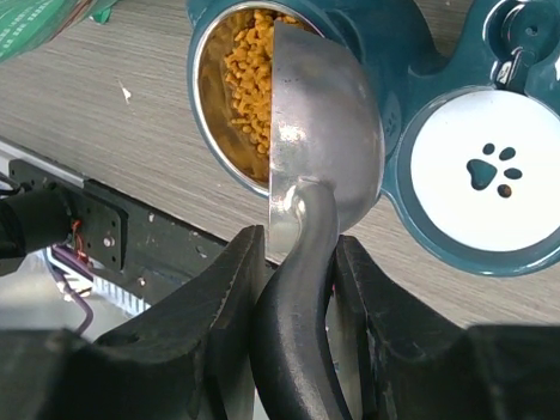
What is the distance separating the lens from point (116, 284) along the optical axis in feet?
1.842

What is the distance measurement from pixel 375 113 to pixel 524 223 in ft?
0.492

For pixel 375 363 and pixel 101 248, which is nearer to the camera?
pixel 375 363

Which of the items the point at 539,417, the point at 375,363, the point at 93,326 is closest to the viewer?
the point at 539,417

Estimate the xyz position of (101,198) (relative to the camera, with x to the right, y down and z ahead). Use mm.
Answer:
(-182, -13, 539)

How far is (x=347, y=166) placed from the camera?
168mm

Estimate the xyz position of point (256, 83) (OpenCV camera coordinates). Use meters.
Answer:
(-0.015, -0.082, 0.332)

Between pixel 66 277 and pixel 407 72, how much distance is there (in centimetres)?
49.4

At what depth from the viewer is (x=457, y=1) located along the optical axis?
0.288 meters

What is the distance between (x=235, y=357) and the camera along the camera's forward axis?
0.306 ft

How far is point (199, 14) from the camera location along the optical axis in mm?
311

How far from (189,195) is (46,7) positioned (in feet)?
0.721

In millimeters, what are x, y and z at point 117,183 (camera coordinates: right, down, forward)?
(-160, -27, 522)

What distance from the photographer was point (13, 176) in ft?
2.050

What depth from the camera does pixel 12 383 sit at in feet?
0.109

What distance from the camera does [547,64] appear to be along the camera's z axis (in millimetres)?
239

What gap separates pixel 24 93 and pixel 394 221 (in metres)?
0.446

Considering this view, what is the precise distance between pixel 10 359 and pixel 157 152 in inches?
17.94

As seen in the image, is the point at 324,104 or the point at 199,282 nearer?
the point at 199,282

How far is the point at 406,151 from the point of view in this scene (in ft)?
0.990

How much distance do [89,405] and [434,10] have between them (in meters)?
0.308

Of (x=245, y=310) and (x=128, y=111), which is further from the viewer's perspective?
(x=128, y=111)

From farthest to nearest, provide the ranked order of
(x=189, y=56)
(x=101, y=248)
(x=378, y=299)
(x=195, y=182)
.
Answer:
(x=101, y=248), (x=195, y=182), (x=189, y=56), (x=378, y=299)
